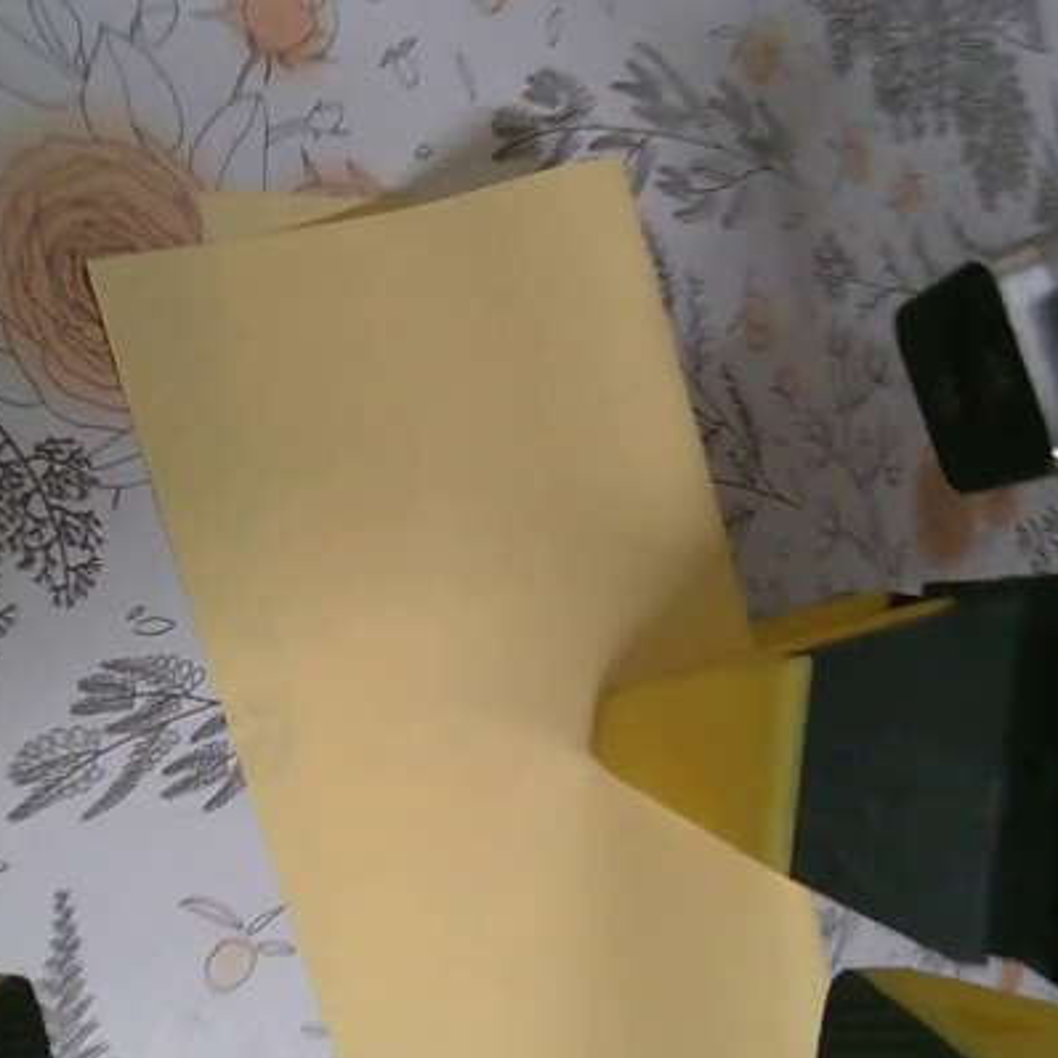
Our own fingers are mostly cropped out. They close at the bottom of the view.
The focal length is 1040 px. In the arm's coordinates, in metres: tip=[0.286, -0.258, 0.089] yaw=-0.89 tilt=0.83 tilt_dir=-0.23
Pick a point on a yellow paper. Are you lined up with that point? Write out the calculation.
Yellow paper: pixel (416, 426)
Going straight down, the gripper lands at: (108, 890)
Offset right in the image ~ 0.051 m
Offset up in the image ~ 0.072 m
Image right, in the arm's axes = (cos(yaw), sin(yaw)) = (cos(-0.89), sin(-0.89)) = (0.629, -0.777)
Image up, in the arm's axes = (-sin(yaw), cos(yaw)) = (0.777, 0.629)
Move = offset right * image right + offset up * image up = 0.051 * (0.629, -0.777) + 0.072 * (0.777, 0.629) = (0.088, 0.006) m
Goal = tip + move = (0.286, -0.258) + (0.088, 0.006) = (0.374, -0.252) m
Distance to move = sqrt(0.088**2 + 0.006**2) = 0.088 m
Lined up (within 0.02 m)? 0.088 >= 0.02, so no
